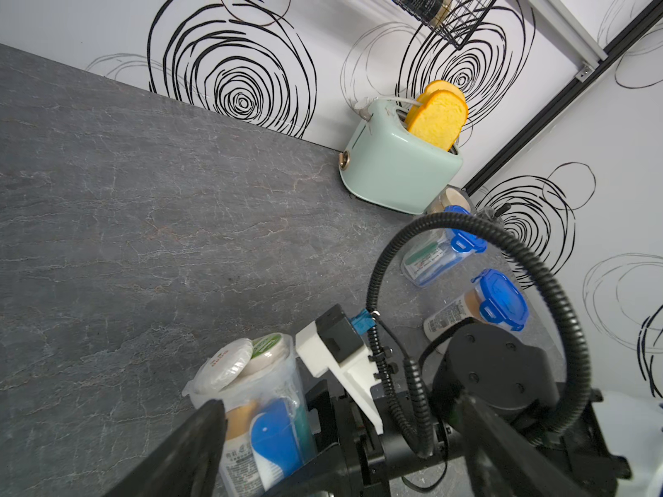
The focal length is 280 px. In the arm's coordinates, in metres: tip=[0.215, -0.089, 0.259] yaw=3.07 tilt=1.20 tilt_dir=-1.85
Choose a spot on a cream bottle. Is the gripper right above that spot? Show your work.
Cream bottle: pixel (241, 456)
Where the gripper would land: (217, 461)
Gap right in the image ~ -0.002 m
Gap up in the image ~ -0.003 m
Image right, in the arm's axes = (cos(yaw), sin(yaw)) = (cos(3.07), sin(3.07)) = (-0.997, 0.072)
Image up, in the arm's axes = (-sin(yaw), cos(yaw)) = (-0.072, -0.997)
Move = gap right * image right + gap up * image up = -0.002 * (-0.997, 0.072) + (-0.003) * (-0.072, -0.997) = (0.002, 0.003) m
Goal = tip + move = (0.215, -0.089) + (0.002, 0.003) = (0.217, -0.086) m
Distance to move = sqrt(0.002**2 + 0.003**2) = 0.004 m
Lined up (within 0.02 m)? 0.004 < 0.02, so yes
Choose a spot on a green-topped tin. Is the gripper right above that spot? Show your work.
Green-topped tin: pixel (268, 344)
Where the gripper would land: (217, 461)
Gap right in the image ~ -0.001 m
Gap up in the image ~ 0.060 m
Image right, in the arm's axes = (cos(yaw), sin(yaw)) = (cos(3.07), sin(3.07)) = (-0.997, 0.072)
Image up, in the arm's axes = (-sin(yaw), cos(yaw)) = (-0.072, -0.997)
Move = gap right * image right + gap up * image up = -0.001 * (-0.997, 0.072) + 0.060 * (-0.072, -0.997) = (-0.003, -0.060) m
Goal = tip + move = (0.215, -0.089) + (-0.003, -0.060) = (0.212, -0.149) m
Distance to move = sqrt((-0.003)**2 + (-0.060)**2) = 0.060 m
Lined up (within 0.02 m)? 0.060 >= 0.02, so no
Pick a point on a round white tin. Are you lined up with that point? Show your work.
Round white tin: pixel (225, 366)
Where the gripper would land: (217, 461)
Gap right in the image ~ -0.028 m (measured in the arm's xy plane; from this camera angle, the point appears right of the landing spot)
Gap up in the image ~ 0.041 m
Image right, in the arm's axes = (cos(yaw), sin(yaw)) = (cos(3.07), sin(3.07)) = (-0.997, 0.072)
Image up, in the arm's axes = (-sin(yaw), cos(yaw)) = (-0.072, -0.997)
Move = gap right * image right + gap up * image up = -0.028 * (-0.997, 0.072) + 0.041 * (-0.072, -0.997) = (0.025, -0.043) m
Goal = tip + move = (0.215, -0.089) + (0.025, -0.043) = (0.240, -0.132) m
Distance to move = sqrt(0.025**2 + (-0.043)**2) = 0.050 m
Lined up (within 0.02 m)? 0.050 >= 0.02, so no
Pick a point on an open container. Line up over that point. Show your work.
Open container: pixel (285, 378)
Where the gripper would land: (217, 461)
Gap right in the image ~ 0.015 m
Gap up in the image ~ 0.040 m
Image right, in the arm's axes = (cos(yaw), sin(yaw)) = (cos(3.07), sin(3.07)) = (-0.997, 0.072)
Image up, in the arm's axes = (-sin(yaw), cos(yaw)) = (-0.072, -0.997)
Move = gap right * image right + gap up * image up = 0.015 * (-0.997, 0.072) + 0.040 * (-0.072, -0.997) = (-0.018, -0.039) m
Goal = tip + move = (0.215, -0.089) + (-0.018, -0.039) = (0.197, -0.128) m
Distance to move = sqrt((-0.018)**2 + (-0.039)**2) = 0.043 m
Already lined up (within 0.02 m)? 0.043 >= 0.02, so no
